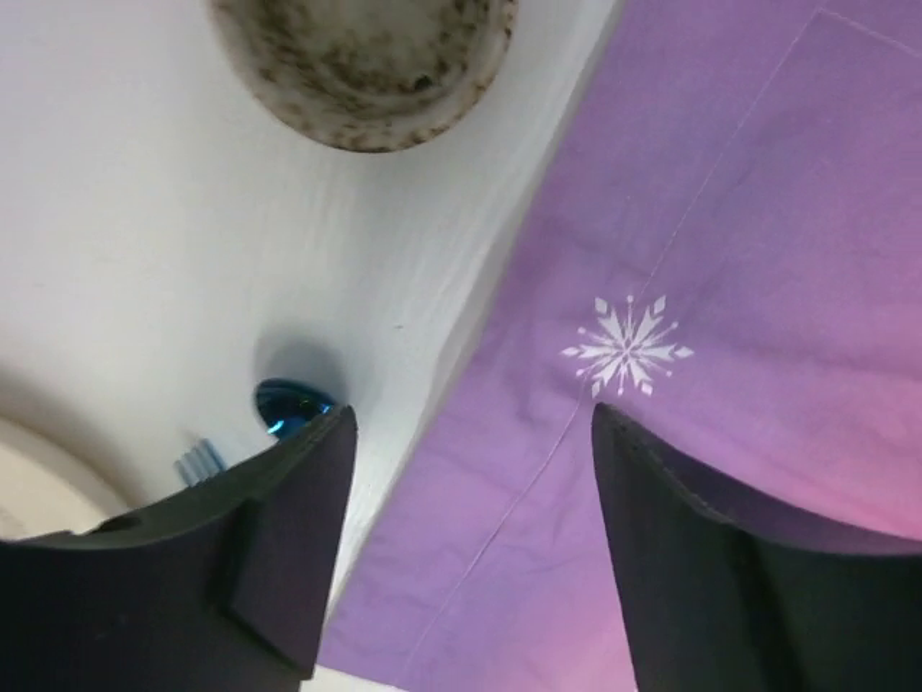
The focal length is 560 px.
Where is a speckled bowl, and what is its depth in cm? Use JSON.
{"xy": [359, 58], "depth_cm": 16.4}
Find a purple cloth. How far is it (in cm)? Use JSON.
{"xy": [721, 216], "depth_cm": 18.0}
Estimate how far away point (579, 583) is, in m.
0.264
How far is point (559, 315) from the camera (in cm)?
20.0
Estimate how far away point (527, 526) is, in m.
0.249
